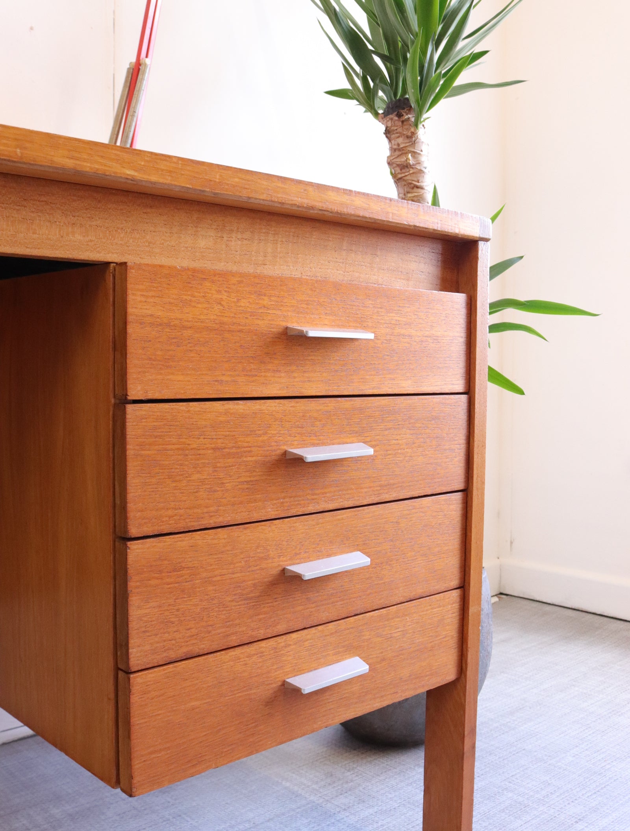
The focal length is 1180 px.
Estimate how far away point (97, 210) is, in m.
1.107
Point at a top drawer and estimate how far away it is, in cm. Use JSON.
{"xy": [258, 340], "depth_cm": 120.0}
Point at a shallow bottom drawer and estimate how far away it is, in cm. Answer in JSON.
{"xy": [261, 699], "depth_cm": 121.4}
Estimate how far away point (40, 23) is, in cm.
164.1
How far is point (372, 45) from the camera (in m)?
1.796
